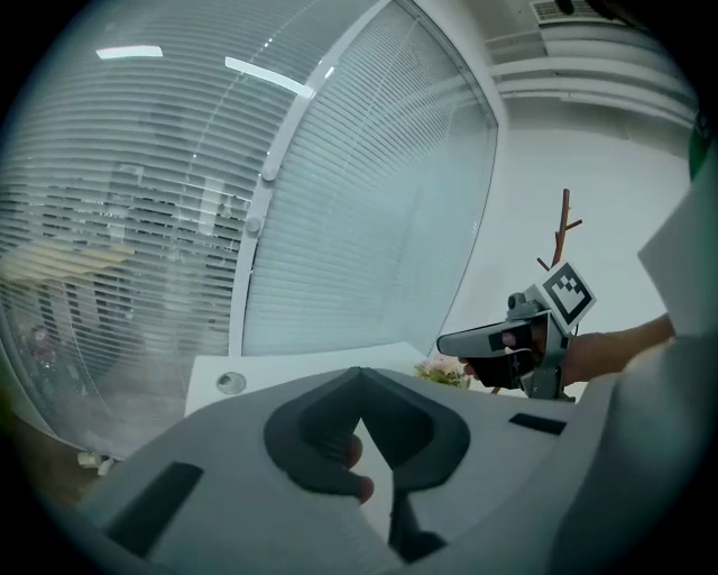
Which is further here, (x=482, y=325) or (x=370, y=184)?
(x=482, y=325)

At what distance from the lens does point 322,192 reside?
0.382m

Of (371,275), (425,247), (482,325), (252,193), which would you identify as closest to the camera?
(252,193)

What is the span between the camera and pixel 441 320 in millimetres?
995

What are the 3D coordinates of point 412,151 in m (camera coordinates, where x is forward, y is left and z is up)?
(0.472, -0.178, 0.465)

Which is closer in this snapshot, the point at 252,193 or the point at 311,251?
the point at 252,193

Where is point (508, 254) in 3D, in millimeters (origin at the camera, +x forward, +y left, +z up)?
(802, -878, 194)

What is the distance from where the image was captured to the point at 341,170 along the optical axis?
1.263 ft

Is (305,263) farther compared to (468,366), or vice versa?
(305,263)

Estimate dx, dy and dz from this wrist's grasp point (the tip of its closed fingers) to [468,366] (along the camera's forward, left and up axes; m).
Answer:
(0.078, -0.134, -0.051)

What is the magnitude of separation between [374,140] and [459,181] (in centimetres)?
51.8

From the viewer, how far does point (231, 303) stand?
1.082ft

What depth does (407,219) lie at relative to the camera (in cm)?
56.4

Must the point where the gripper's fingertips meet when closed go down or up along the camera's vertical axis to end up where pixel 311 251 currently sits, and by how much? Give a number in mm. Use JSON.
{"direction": "up", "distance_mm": 146}

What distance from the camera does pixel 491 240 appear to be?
34.02 inches

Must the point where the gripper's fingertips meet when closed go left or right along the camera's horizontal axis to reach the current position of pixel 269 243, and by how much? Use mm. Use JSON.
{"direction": "left", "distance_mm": 216}

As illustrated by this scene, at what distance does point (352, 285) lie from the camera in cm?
53.0

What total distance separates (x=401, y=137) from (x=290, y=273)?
54.4 centimetres

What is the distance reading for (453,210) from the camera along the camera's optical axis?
70.6cm

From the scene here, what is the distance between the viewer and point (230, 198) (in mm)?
272

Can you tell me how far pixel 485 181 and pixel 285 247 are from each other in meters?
1.201

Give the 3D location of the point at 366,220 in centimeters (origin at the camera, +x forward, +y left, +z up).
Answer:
(47.7, -1.8, 19.6)

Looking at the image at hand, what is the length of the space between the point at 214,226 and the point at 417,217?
0.618m

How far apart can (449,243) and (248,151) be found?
846 mm

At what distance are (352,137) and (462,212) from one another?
67.6 cm

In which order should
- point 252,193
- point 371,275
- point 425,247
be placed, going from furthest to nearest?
point 425,247
point 371,275
point 252,193

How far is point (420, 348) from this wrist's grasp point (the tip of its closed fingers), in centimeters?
97.4
